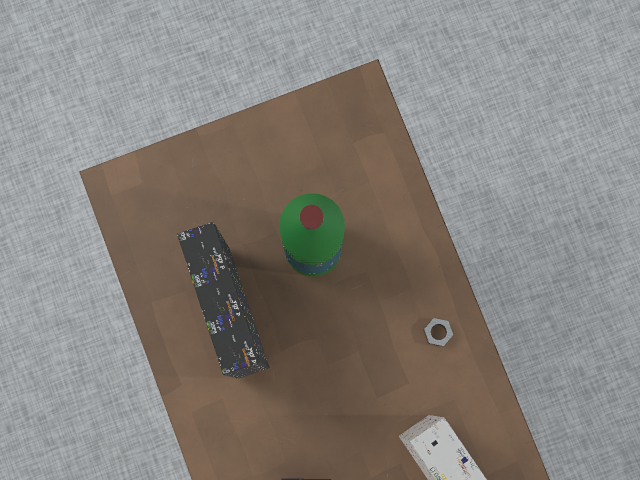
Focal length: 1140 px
From the camera's viewpoint, the closer of the nut at pixel (447,332) and the bottle at pixel (312,234) is the bottle.
From the lens, point (78,19) is about 2.69 m away.
From where the picture was taken, the box at pixel (223,301) is about 1.46 m away.
The real-world distance between the bottle at pixel (312,234) and the nut at pixel (447,332) is approximately 0.35 m.
The depth gap between point (281,479) and the farther point (349,39) is 1.00 m.
In camera coordinates, point (290,227) has a depth of 1.49 m.
Between point (221,257) and point (506,132), the one that comes first in depth is point (221,257).
